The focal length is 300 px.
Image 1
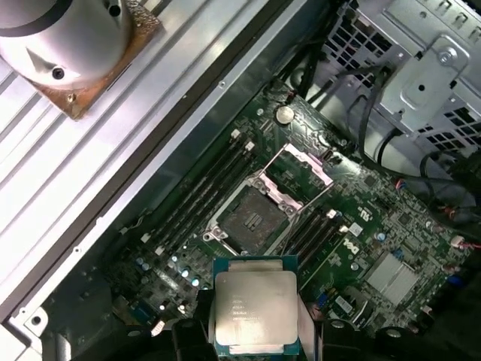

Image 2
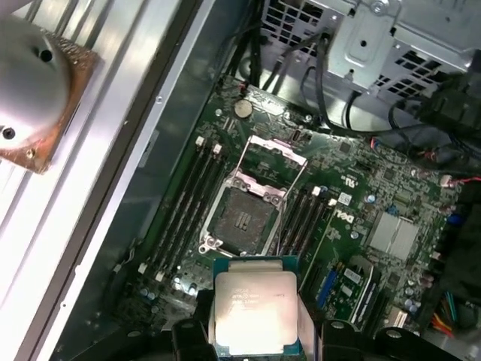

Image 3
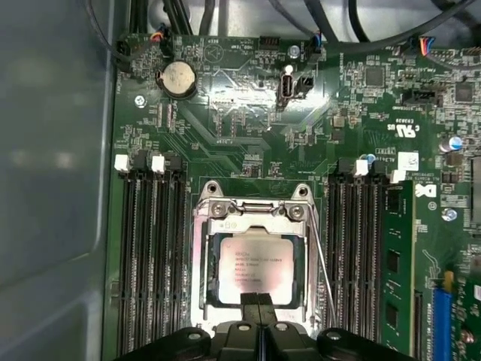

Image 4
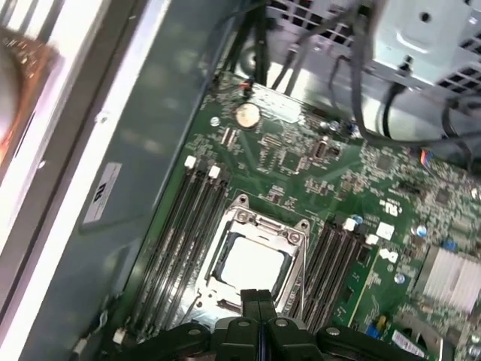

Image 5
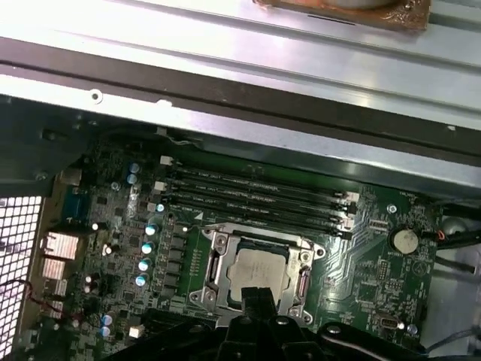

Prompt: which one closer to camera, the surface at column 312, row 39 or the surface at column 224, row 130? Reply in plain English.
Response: The surface at column 224, row 130 is closest.

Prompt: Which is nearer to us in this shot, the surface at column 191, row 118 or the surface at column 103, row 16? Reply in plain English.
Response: It looks like the surface at column 191, row 118 is nearer.

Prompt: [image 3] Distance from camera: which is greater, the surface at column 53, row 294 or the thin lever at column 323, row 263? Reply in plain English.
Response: the thin lever at column 323, row 263

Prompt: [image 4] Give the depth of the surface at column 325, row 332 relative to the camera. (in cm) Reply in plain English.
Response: Maybe 10.5 cm.

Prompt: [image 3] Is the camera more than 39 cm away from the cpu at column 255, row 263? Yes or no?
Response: No

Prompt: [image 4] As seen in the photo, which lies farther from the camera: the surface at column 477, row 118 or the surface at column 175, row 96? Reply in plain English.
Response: The surface at column 477, row 118 lies farther out.

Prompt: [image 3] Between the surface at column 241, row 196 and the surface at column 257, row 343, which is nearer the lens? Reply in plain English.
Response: Looks like the surface at column 257, row 343.

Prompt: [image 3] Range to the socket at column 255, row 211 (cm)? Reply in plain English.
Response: Looks like 17.7 cm.

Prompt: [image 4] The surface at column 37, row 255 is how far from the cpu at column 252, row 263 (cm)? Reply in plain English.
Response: roughly 16.7 cm

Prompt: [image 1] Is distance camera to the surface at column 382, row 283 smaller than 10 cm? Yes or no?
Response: No

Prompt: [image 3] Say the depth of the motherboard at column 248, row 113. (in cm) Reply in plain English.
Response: Roughly 18.5 cm.

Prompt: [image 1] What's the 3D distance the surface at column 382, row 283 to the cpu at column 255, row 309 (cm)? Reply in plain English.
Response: 23.2 cm

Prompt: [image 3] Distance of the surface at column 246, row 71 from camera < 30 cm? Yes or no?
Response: Yes

